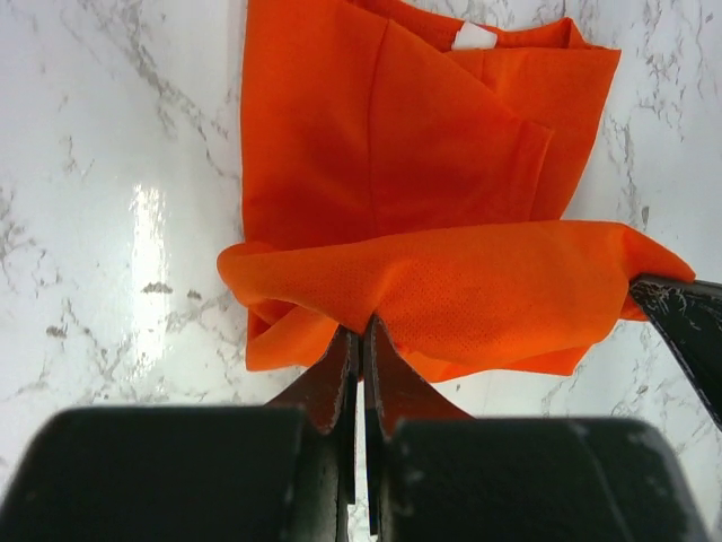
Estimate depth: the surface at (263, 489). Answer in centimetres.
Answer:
3.0 cm
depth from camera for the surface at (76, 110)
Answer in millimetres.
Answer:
230 mm
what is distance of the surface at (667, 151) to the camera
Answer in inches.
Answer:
13.2 in
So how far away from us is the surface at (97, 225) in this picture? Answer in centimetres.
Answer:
24.7 cm
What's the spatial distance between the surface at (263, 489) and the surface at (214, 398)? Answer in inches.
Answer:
11.2 in
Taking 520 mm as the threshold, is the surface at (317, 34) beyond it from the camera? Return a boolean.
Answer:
false
